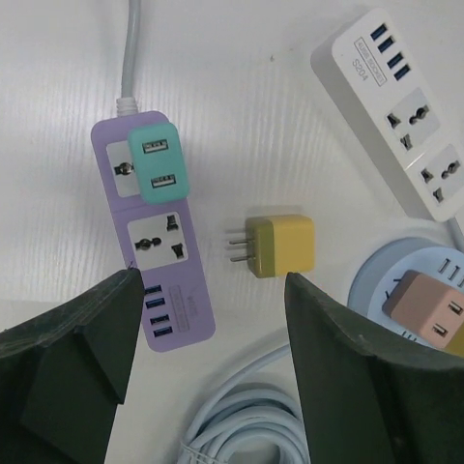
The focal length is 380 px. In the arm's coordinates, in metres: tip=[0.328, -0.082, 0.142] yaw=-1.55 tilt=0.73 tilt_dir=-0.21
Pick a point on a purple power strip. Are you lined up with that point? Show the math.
Purple power strip: pixel (177, 321)
Going straight down, the gripper lands at: (187, 231)
Error right in the picture ~ -0.007 m
Error up in the picture ~ -0.063 m
Picture right, in the arm's axes = (cos(yaw), sin(yaw)) = (cos(-1.55), sin(-1.55)) = (0.021, -1.000)
Picture up, in the arm's axes = (-sin(yaw), cos(yaw)) = (1.000, 0.021)
Move = error right * picture right + error up * picture up = -0.007 * (0.021, -1.000) + (-0.063) * (1.000, 0.021) = (-0.063, 0.006) m
Goal = tip + move = (0.328, -0.082) + (-0.063, 0.006) = (0.265, -0.076) m
Distance to move = sqrt((-0.063)**2 + 0.006**2) = 0.063 m
Lined up (within 0.02 m)? 0.063 >= 0.02, so no
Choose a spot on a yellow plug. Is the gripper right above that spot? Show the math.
Yellow plug: pixel (280, 241)
Going straight down, the gripper lands at: (187, 231)
Error right in the picture ~ 0.066 m
Error up in the picture ~ -0.009 m
Picture right, in the arm's axes = (cos(yaw), sin(yaw)) = (cos(-1.55), sin(-1.55)) = (0.021, -1.000)
Picture up, in the arm's axes = (-sin(yaw), cos(yaw)) = (1.000, 0.021)
Move = error right * picture right + error up * picture up = 0.066 * (0.021, -1.000) + (-0.009) * (1.000, 0.021) = (-0.008, -0.066) m
Goal = tip + move = (0.328, -0.082) + (-0.008, -0.066) = (0.320, -0.148) m
Distance to move = sqrt((-0.008)**2 + (-0.066)**2) = 0.066 m
Lined up (within 0.02 m)? 0.066 >= 0.02, so no
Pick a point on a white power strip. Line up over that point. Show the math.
White power strip: pixel (366, 68)
Going straight down, the gripper lands at: (187, 231)
Error right in the picture ~ 0.119 m
Error up in the picture ~ 0.107 m
Picture right, in the arm's axes = (cos(yaw), sin(yaw)) = (cos(-1.55), sin(-1.55)) = (0.021, -1.000)
Picture up, in the arm's axes = (-sin(yaw), cos(yaw)) = (1.000, 0.021)
Move = error right * picture right + error up * picture up = 0.119 * (0.021, -1.000) + 0.107 * (1.000, 0.021) = (0.109, -0.117) m
Goal = tip + move = (0.328, -0.082) + (0.109, -0.117) = (0.437, -0.199) m
Distance to move = sqrt(0.109**2 + (-0.117)**2) = 0.160 m
Lined up to begin with (within 0.02 m)? 0.160 >= 0.02, so no
